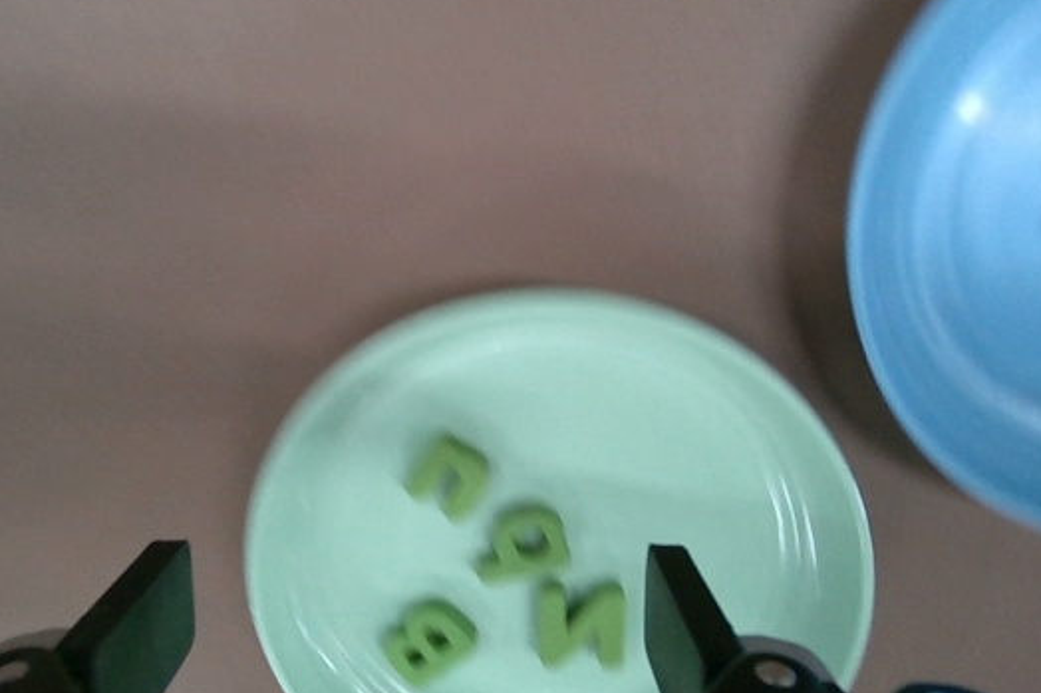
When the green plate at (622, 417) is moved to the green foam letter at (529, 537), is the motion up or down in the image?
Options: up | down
down
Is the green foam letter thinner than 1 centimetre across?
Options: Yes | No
No
